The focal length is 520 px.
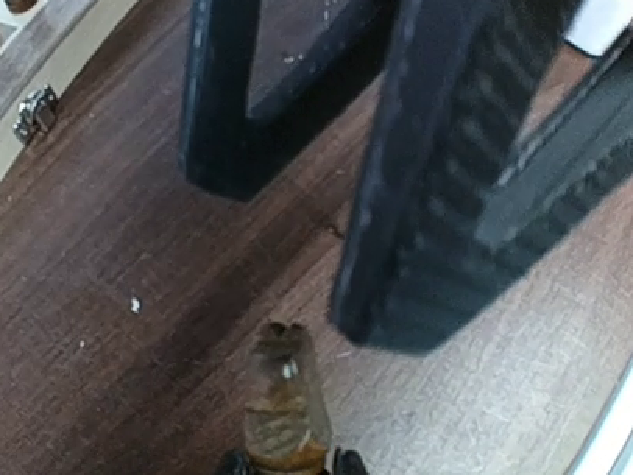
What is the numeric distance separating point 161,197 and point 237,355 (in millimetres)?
67

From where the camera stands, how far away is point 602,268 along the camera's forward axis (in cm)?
18.6

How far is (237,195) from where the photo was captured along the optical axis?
0.097 m

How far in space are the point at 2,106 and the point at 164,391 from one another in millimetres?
128

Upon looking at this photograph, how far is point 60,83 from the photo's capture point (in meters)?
0.205

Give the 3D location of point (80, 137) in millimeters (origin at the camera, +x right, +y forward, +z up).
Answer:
(-99, 201, 41)

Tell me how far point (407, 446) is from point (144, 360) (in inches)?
3.62

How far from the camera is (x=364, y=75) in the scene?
0.104 m

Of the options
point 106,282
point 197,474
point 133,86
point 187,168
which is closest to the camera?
point 187,168

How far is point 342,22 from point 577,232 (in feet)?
0.455

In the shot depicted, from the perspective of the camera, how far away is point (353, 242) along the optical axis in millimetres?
52

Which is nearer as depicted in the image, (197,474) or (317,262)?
(197,474)

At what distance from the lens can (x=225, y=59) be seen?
0.084m

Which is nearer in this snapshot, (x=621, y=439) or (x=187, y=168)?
(x=187, y=168)

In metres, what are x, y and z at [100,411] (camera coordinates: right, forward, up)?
(-0.072, 0.161, -0.060)

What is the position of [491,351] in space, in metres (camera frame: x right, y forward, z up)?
(0.061, 0.173, -0.040)

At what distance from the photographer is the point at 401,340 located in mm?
56

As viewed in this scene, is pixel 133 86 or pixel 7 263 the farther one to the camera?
pixel 133 86

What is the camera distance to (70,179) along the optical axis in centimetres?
19.4

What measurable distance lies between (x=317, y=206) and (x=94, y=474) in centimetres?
12.4

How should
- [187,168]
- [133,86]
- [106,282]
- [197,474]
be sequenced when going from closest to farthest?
[187,168]
[197,474]
[106,282]
[133,86]

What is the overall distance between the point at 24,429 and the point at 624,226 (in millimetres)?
242

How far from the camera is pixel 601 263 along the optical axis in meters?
0.186
